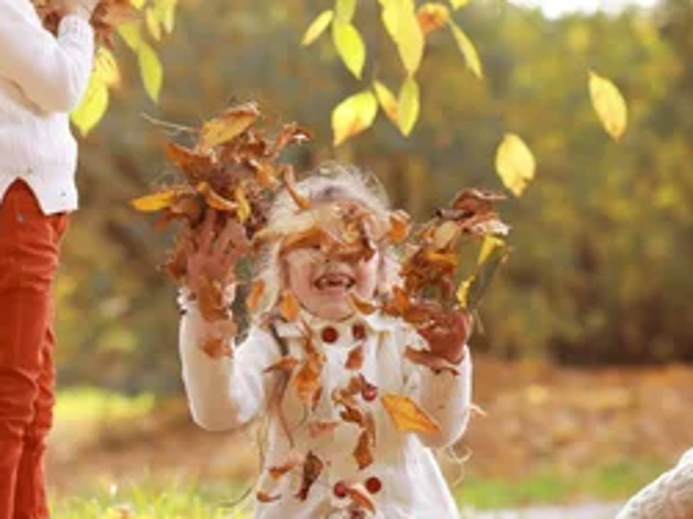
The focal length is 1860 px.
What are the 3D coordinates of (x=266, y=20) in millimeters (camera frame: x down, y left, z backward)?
(-1663, 557, -12884)

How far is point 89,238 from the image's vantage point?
13.1 m

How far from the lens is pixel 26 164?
3.91 m

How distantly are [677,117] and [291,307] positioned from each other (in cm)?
1129

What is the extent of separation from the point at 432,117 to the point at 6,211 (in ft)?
31.4

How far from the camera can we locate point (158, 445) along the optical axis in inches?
542

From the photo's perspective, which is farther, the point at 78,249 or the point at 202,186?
the point at 78,249

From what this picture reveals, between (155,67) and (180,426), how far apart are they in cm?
965

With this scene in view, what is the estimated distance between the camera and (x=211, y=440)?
1328 centimetres

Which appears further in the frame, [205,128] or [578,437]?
[578,437]

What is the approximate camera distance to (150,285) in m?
13.1

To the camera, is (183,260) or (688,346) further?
(688,346)

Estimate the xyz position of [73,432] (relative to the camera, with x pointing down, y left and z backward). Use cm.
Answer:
(141, 223, -1517)

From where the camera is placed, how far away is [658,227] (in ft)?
49.8

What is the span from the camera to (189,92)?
12671mm

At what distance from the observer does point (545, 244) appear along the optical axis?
47.7 ft

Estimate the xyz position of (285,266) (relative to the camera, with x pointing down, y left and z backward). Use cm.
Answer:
(1, 13, -394)

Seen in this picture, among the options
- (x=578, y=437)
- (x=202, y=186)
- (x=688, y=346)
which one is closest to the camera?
(x=202, y=186)

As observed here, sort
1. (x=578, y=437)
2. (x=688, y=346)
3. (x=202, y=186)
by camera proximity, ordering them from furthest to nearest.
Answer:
1. (x=688, y=346)
2. (x=578, y=437)
3. (x=202, y=186)

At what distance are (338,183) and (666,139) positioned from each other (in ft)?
36.3

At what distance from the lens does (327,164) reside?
4.37 meters

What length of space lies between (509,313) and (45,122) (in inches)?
430

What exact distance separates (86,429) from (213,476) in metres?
3.63
